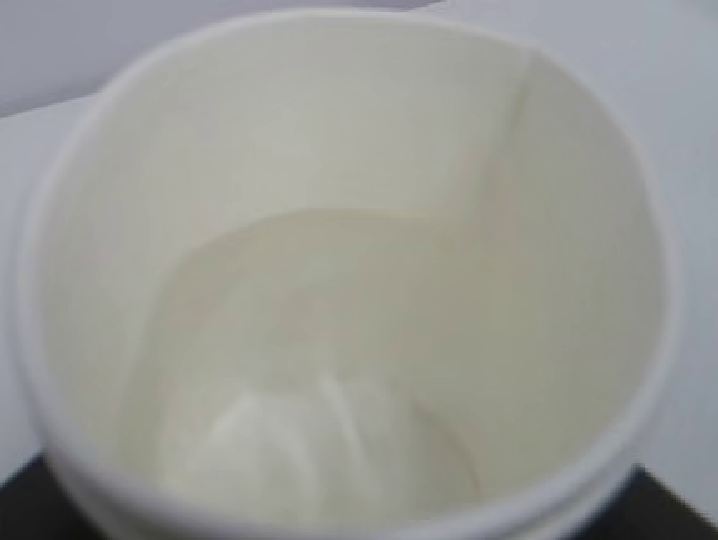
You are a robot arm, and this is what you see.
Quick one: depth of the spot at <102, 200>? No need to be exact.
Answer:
about 4 in
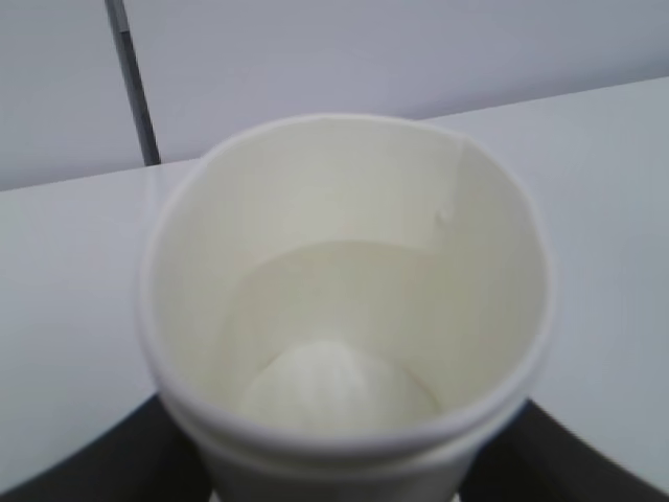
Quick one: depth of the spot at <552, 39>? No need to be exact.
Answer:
about 13 in
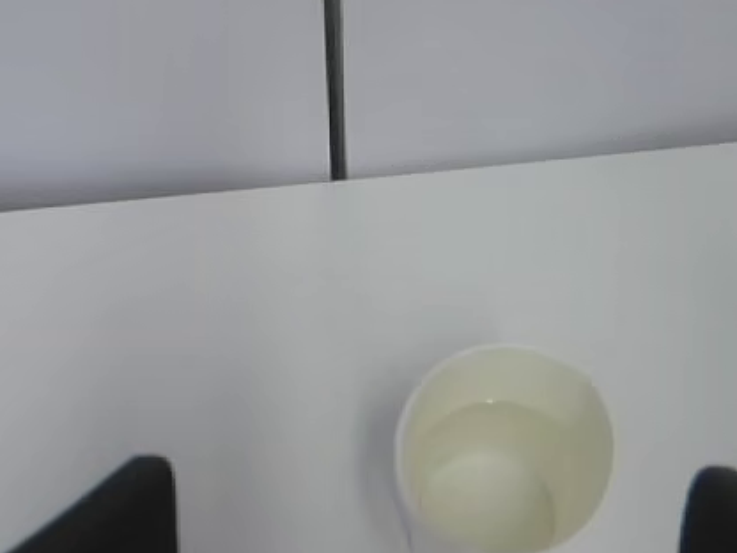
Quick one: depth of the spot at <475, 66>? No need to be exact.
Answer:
about 16 in
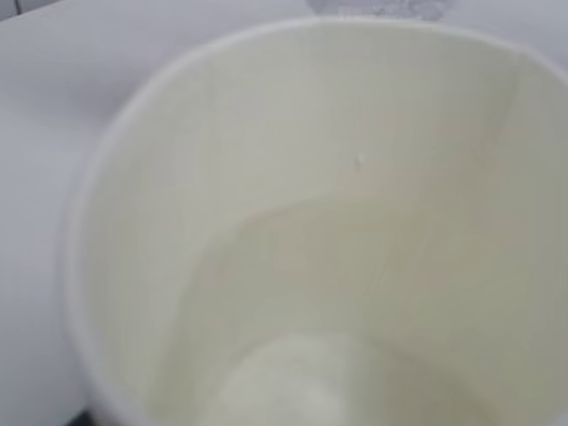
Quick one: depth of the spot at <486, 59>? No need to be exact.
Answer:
about 4 in
